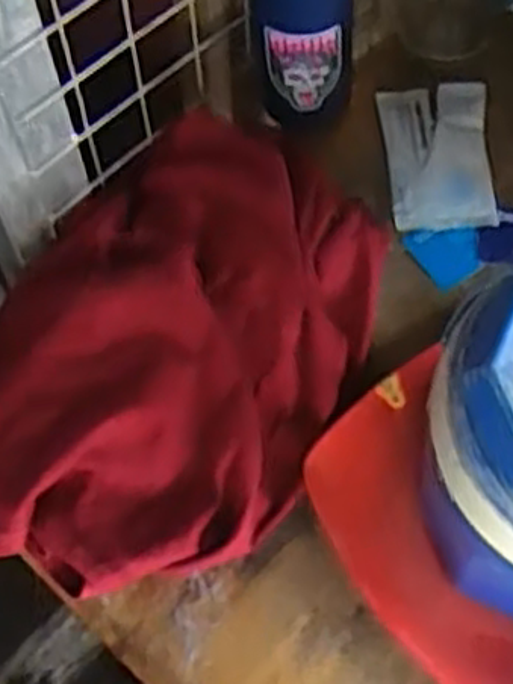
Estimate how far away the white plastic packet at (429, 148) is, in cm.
80.5
